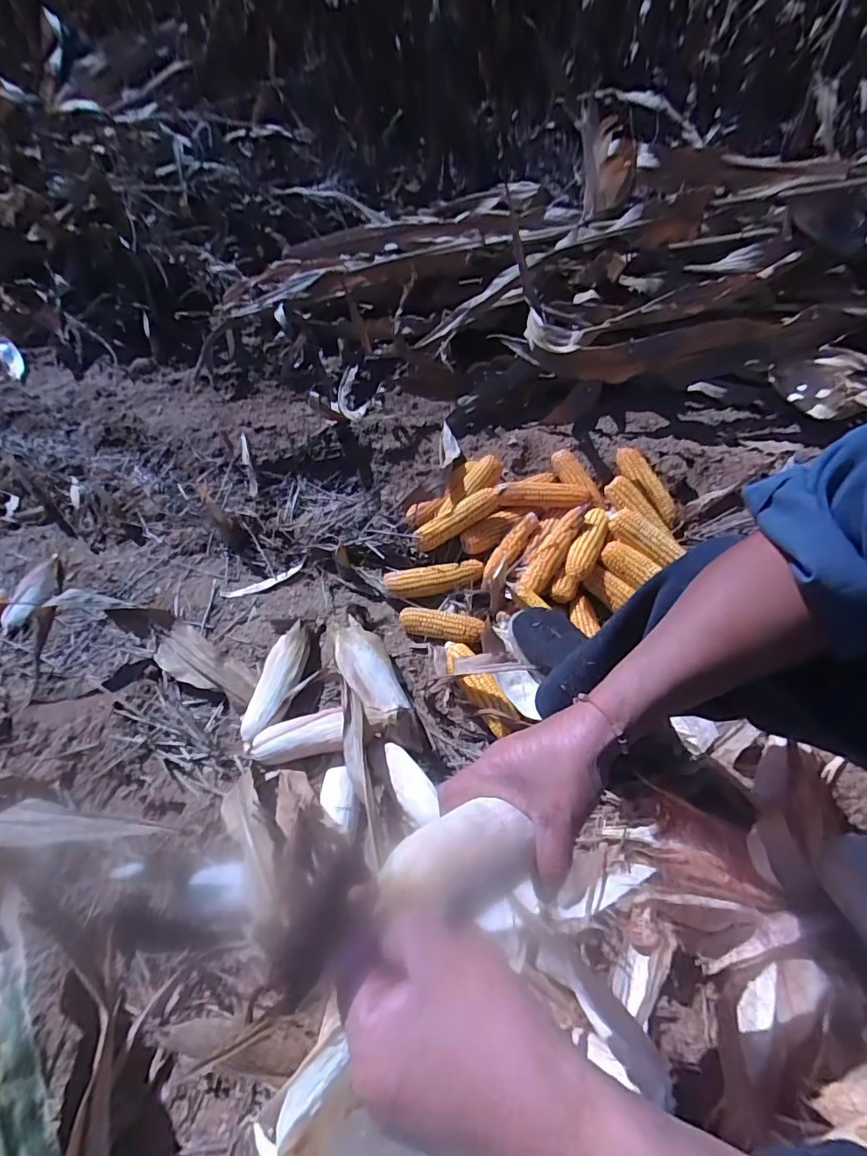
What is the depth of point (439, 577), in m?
0.899
